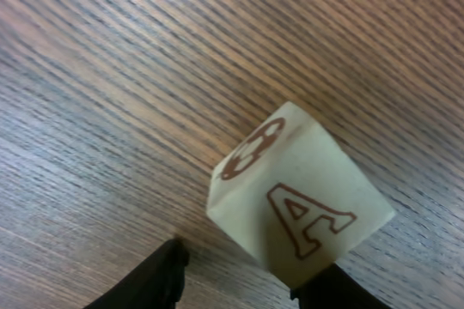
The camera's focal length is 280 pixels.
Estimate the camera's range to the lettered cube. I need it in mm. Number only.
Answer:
58
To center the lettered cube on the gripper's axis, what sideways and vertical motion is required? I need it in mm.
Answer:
right by 13 / up by 37
